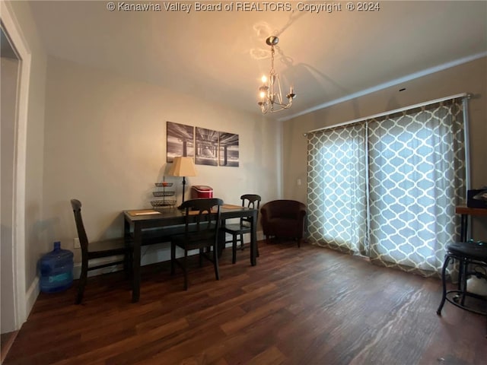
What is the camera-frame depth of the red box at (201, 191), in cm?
286.1
